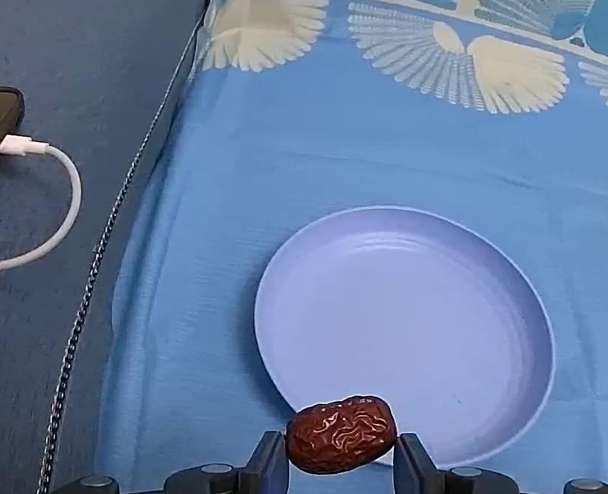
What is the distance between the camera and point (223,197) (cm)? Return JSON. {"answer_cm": 43.1}
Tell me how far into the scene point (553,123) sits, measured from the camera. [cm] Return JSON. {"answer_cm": 55.3}
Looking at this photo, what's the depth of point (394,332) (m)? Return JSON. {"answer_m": 0.360}
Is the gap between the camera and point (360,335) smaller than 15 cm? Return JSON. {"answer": false}
